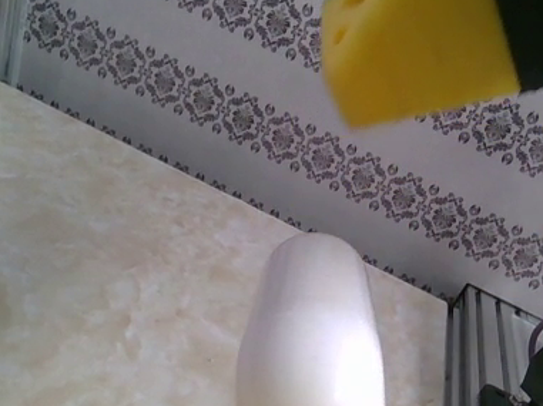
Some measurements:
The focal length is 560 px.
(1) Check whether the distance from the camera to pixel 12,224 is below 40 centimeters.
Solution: No
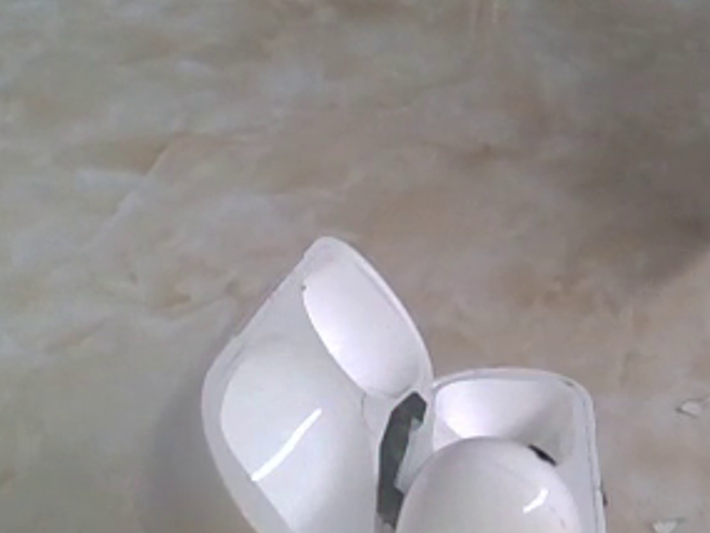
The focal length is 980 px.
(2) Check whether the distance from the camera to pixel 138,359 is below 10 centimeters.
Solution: No
